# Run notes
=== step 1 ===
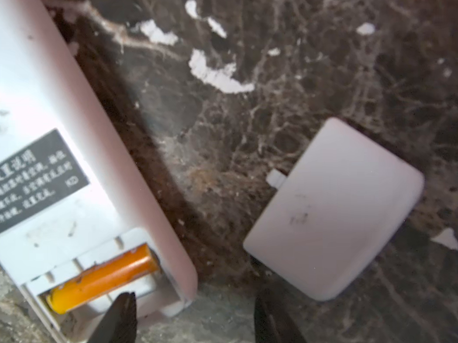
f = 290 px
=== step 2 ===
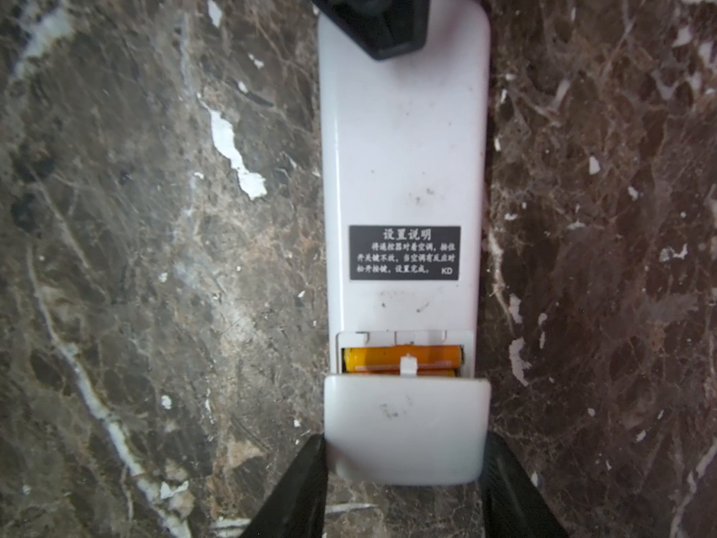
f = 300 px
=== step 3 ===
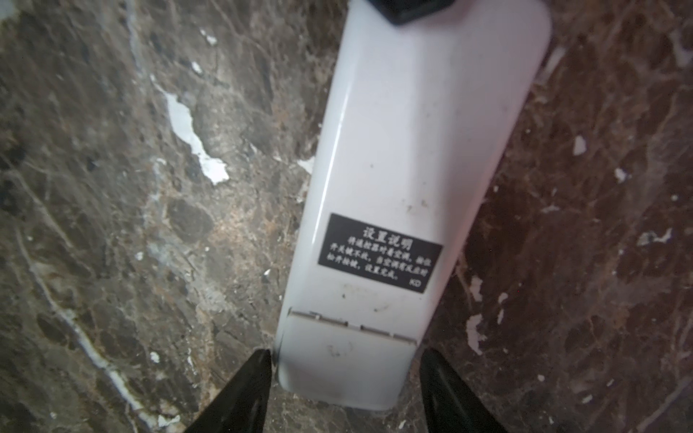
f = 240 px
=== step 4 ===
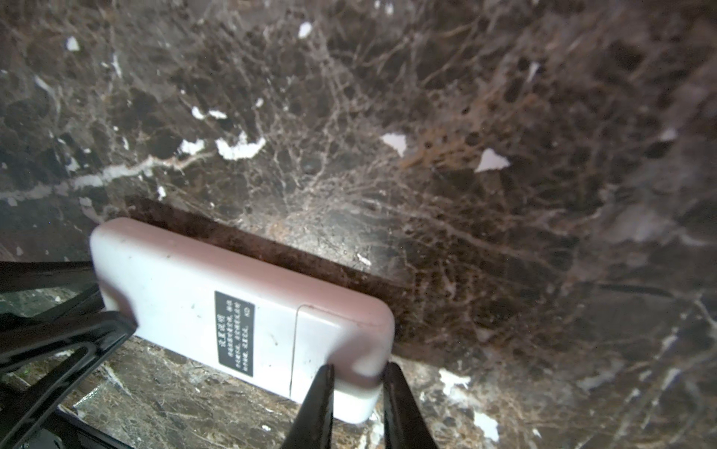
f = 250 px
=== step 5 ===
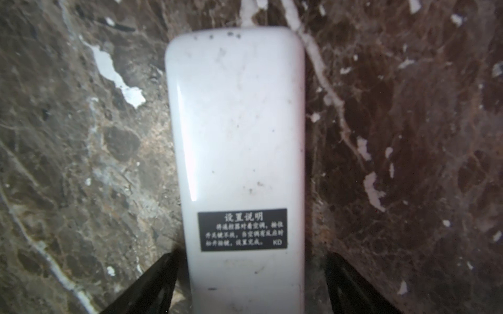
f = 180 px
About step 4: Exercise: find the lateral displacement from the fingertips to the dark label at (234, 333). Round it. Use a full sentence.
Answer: The horizontal offset in the image from the tool tip to the dark label at (234, 333) is 5 centimetres to the left.
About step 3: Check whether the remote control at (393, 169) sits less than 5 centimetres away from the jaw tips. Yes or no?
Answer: no
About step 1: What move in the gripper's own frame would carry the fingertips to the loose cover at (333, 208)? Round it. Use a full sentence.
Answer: Using the gripper's own axes, the move from the fingertips to the loose cover at (333, 208) is 4 centimetres to the right, 3 centimetres up and 1 centimetre forward.
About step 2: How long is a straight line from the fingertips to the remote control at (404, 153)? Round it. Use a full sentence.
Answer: The gap from the gripper tips to the remote control at (404, 153) is around 9 centimetres.
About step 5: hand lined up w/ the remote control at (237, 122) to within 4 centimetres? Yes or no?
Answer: no
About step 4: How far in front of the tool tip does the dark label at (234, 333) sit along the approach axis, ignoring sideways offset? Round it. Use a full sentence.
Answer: The axial distance from the jaws to the dark label at (234, 333) is 1 centimetre.
